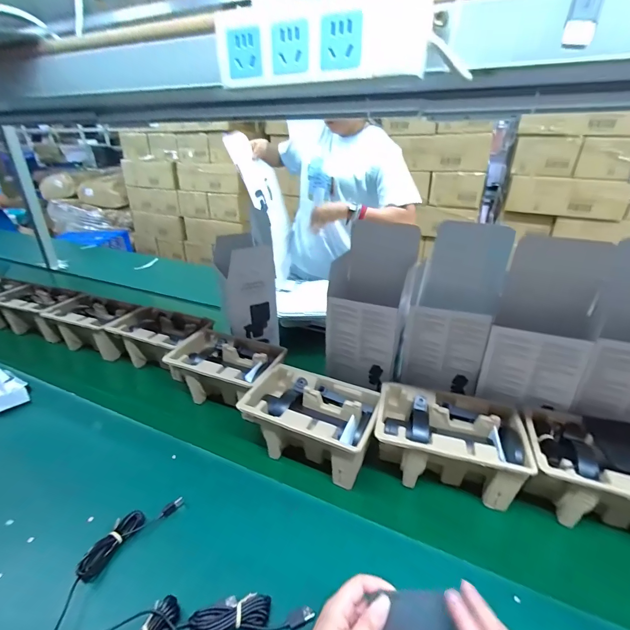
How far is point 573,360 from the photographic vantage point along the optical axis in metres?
0.56

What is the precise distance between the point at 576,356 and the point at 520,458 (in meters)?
0.20

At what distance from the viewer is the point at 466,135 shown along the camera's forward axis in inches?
63.84

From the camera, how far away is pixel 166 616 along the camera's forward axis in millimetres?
389

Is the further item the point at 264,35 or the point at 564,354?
the point at 564,354

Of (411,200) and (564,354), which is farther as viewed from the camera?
(411,200)

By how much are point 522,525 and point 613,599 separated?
0.13 m

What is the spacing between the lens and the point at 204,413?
75.7cm

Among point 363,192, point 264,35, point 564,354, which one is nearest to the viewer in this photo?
point 264,35

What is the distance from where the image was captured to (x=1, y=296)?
1.01 meters

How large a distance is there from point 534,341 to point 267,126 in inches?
77.58

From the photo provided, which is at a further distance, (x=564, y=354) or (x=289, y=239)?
(x=289, y=239)

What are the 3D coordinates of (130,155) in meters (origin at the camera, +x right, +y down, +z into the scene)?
(-1.239, -1.076, 2.282)

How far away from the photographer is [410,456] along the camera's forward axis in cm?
53.4

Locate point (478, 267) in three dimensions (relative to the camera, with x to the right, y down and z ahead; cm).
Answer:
(36.2, -10.4, 75.2)

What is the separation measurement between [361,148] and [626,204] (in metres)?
1.32

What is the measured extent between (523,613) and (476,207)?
5.678 feet

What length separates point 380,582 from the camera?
14.12 inches

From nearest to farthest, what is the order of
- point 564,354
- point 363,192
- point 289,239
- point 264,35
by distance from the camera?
point 264,35
point 564,354
point 363,192
point 289,239

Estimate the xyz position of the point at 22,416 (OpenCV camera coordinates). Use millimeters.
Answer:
(-618, 215, 718)

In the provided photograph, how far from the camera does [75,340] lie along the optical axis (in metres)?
0.90

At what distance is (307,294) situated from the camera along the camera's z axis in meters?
1.11

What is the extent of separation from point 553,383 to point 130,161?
2.71 meters
